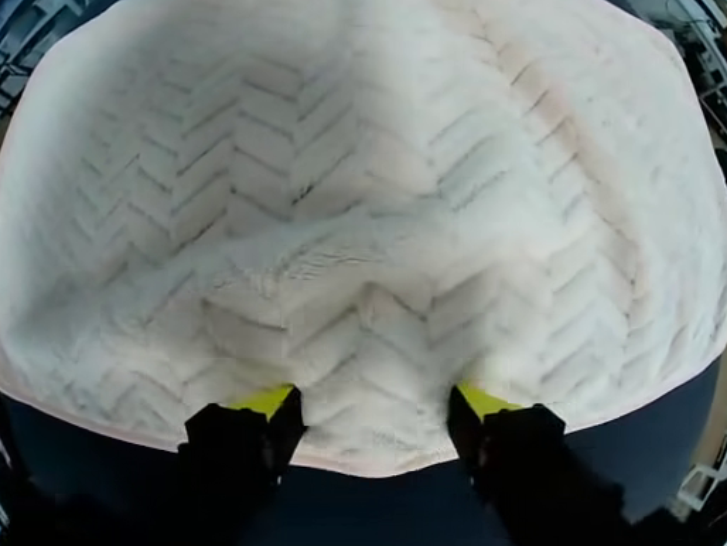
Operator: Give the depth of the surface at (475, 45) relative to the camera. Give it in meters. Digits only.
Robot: 0.106
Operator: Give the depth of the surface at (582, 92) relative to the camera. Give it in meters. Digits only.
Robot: 0.107
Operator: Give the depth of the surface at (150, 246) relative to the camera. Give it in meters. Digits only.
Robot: 0.100
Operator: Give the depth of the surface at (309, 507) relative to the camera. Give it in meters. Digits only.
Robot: 0.097
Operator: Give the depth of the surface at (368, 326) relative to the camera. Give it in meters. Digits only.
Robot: 0.100
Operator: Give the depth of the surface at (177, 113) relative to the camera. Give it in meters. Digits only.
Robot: 0.104
